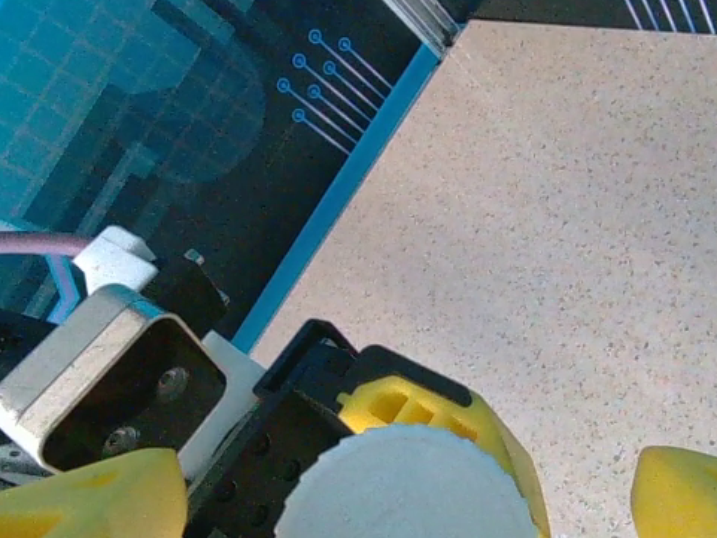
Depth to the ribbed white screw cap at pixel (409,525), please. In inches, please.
3.4 inches
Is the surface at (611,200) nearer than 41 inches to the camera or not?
yes
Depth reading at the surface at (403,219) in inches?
26.2 inches
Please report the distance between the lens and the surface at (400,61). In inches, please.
31.7 inches
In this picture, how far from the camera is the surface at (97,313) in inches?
5.6 inches
